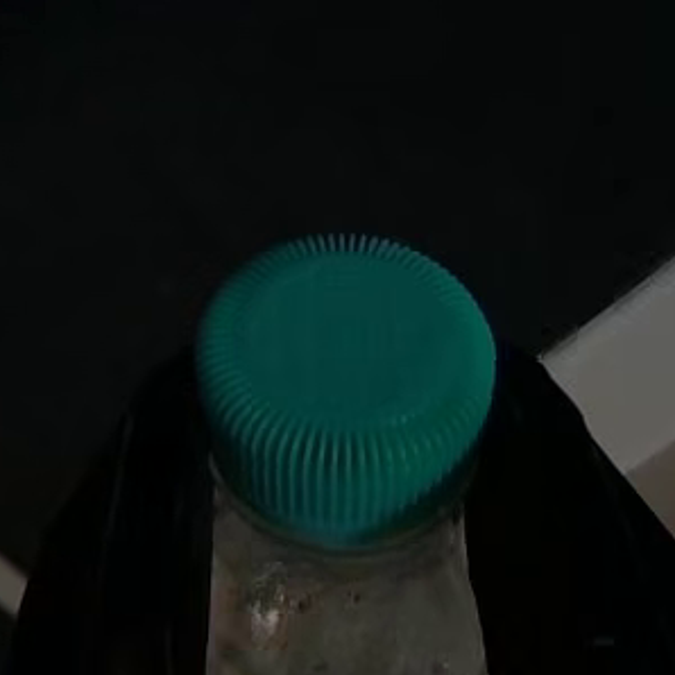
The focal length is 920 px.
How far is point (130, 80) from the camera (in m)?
0.545
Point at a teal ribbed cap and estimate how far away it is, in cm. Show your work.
Position in the image: (345, 352)
Edges: (346, 236), (346, 547)
Span in the image = 547 − 236 = 311 px
Real span ≈ 2.9 cm
Depth = focal length × real span / span in the image = 920 × 2.9 / 311 = 8.6 cm
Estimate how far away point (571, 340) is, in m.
0.649
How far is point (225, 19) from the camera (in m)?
0.544
